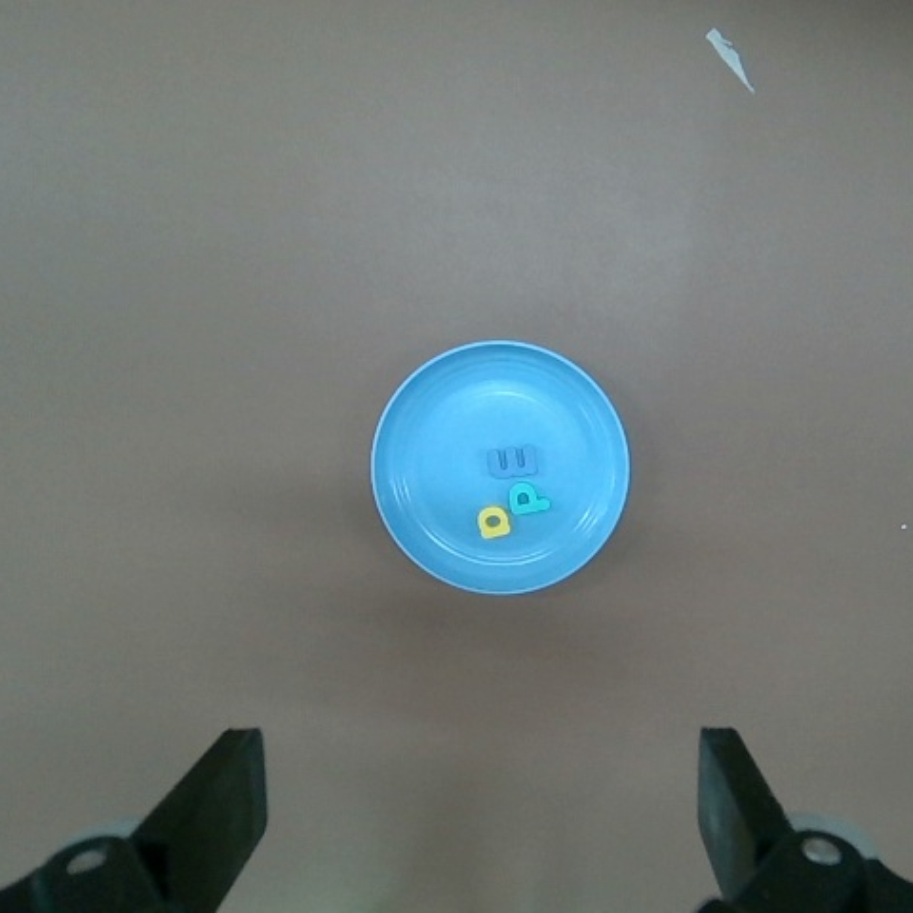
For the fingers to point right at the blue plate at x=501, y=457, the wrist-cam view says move up.
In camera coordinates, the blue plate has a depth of 58.6 centimetres.
